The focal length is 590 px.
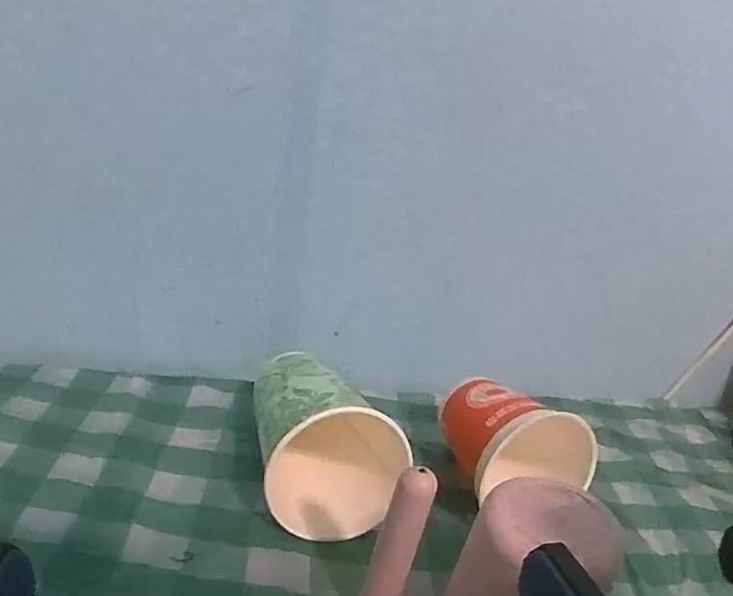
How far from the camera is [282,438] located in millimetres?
301

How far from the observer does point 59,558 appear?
260mm

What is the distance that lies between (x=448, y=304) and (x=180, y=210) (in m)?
0.238

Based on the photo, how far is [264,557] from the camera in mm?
299

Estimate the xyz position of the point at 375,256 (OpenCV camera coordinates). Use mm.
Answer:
(7, -34, 485)

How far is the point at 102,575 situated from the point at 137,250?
26.9cm

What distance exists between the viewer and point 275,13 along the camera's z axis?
40.8 centimetres

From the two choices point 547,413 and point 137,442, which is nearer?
point 547,413

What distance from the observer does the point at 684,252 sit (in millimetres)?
532

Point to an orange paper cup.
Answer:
(514, 437)

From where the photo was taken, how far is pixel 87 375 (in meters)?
0.452

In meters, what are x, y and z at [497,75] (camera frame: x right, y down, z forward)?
(0.111, -0.182, 0.450)

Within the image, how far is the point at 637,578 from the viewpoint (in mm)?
324

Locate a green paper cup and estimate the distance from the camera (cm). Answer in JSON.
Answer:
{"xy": [325, 442], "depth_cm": 35.4}

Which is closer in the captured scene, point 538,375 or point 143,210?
point 143,210

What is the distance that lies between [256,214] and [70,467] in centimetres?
23.7

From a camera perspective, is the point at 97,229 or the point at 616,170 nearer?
the point at 97,229

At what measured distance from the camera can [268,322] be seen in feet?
1.596

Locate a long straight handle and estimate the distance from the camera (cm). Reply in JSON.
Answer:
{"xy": [398, 562], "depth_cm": 24.8}

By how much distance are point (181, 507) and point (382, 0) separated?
1.282 ft
